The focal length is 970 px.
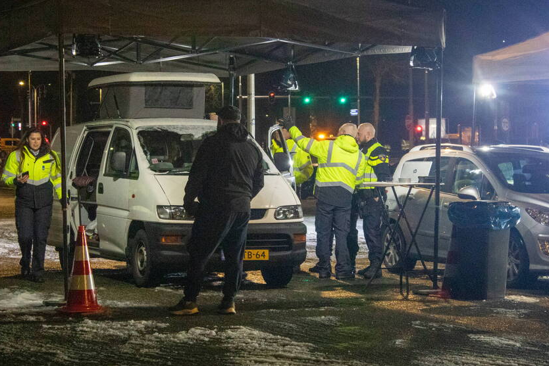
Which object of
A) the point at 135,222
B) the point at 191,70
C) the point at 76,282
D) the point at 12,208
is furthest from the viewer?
the point at 12,208

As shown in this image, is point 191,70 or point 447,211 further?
point 191,70

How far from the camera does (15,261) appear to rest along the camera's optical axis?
13259mm

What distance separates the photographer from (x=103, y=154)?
11.5 m

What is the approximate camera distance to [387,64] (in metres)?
66.6

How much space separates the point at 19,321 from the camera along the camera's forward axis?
26.9 ft

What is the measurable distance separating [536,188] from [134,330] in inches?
222

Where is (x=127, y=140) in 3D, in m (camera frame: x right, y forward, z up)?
(-1.69, 11.14, 0.49)

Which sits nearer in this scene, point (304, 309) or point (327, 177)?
point (304, 309)

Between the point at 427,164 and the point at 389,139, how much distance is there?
66.3m

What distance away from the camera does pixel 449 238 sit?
1161 centimetres

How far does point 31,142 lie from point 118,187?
4.03ft

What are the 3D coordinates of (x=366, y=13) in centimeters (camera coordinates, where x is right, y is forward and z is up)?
(98, 1020, 179)

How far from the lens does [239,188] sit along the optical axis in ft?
28.5

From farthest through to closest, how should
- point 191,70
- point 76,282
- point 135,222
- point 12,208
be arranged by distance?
point 12,208 > point 191,70 > point 135,222 > point 76,282

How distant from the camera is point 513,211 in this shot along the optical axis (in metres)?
9.91

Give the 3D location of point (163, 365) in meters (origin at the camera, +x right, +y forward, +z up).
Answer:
(-0.75, 6.52, -1.23)

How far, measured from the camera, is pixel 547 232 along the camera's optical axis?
10.6 meters

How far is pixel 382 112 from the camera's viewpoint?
7917 cm

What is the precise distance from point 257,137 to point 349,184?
62457 mm

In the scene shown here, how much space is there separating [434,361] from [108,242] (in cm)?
525

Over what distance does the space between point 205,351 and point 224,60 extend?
967 cm

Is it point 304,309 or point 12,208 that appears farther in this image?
point 12,208
